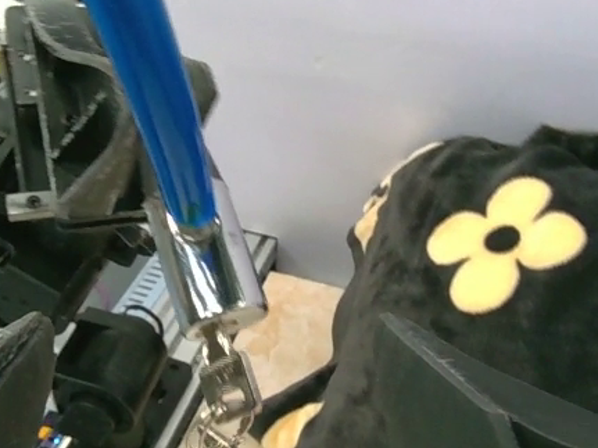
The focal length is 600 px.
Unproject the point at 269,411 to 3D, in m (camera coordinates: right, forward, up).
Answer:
(-0.027, 0.523, -0.165)

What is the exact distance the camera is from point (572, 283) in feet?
1.315

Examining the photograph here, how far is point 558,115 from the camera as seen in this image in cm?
55.0

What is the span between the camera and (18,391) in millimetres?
111

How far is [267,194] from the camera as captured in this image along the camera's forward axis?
0.707 m

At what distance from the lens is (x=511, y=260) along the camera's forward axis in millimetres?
426

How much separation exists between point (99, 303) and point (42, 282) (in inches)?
12.78

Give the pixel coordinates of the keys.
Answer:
(226, 427)

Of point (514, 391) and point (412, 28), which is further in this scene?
point (412, 28)

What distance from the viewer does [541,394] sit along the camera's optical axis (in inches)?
3.92

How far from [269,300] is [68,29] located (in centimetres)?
46.2

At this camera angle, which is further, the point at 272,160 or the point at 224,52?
the point at 272,160

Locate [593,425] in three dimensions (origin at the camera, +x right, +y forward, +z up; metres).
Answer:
(0.040, 0.085, -0.027)

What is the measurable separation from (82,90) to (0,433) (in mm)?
142

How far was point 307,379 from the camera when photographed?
54.6 centimetres

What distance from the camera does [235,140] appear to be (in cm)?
67.2

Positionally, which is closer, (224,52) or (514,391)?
(514,391)

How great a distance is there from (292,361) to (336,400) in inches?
5.08
